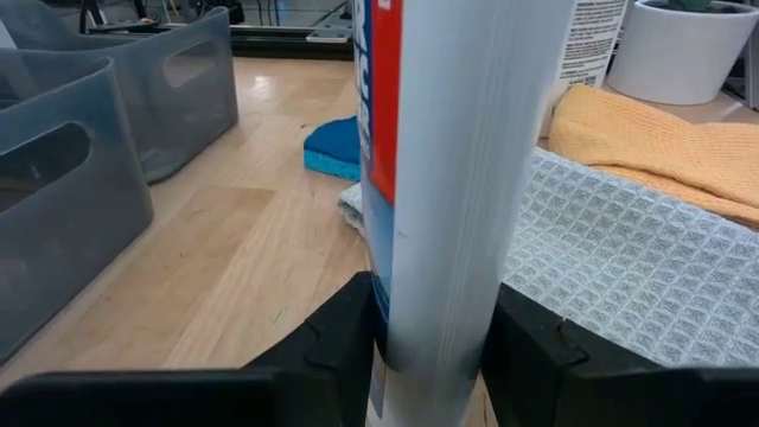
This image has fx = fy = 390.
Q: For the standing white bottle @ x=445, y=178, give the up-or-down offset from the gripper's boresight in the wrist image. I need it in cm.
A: Jog 4.1 cm up.
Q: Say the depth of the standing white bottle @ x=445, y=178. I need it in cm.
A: 5.9 cm from the camera.
